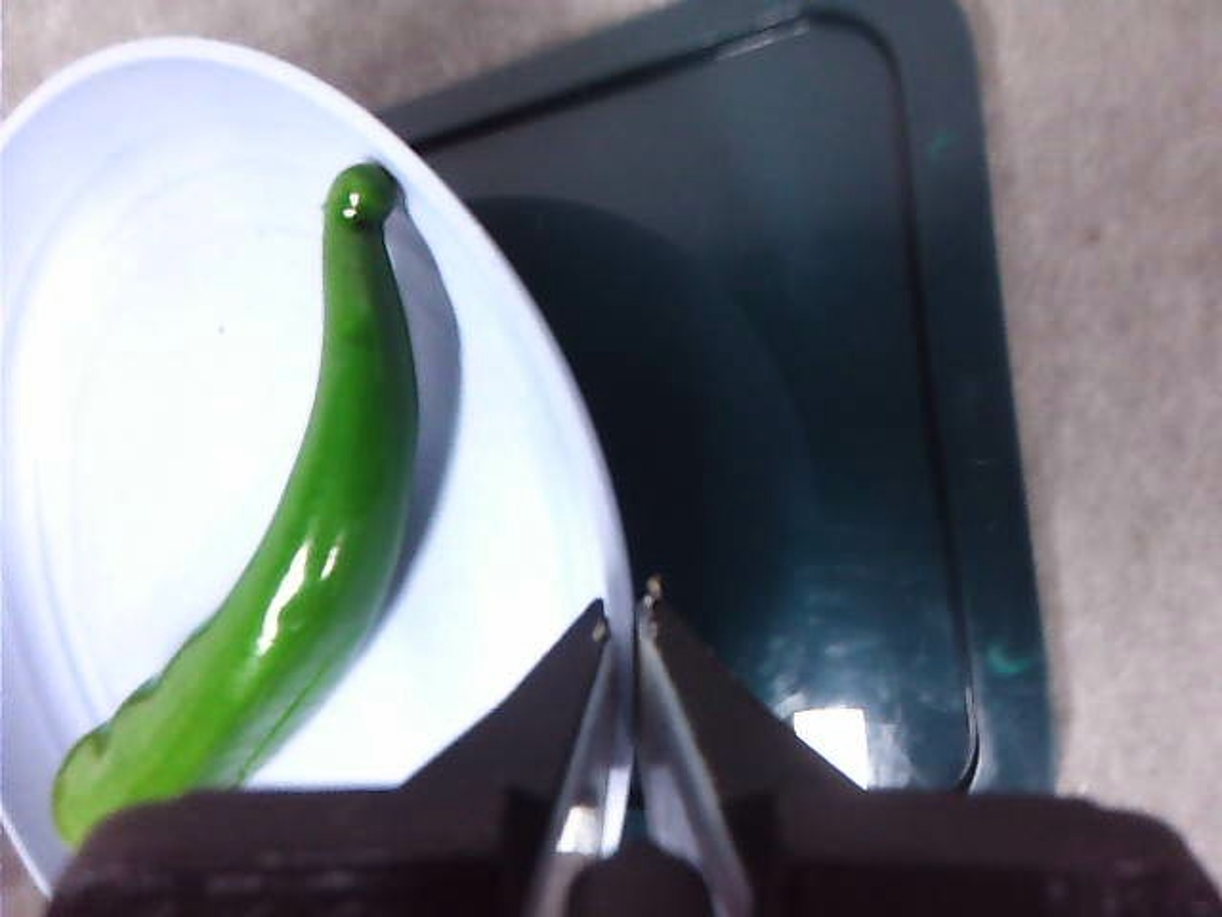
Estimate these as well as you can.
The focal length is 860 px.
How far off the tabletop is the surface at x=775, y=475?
0.0 cm
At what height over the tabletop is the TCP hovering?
4.4 cm
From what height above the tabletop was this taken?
16.4 cm
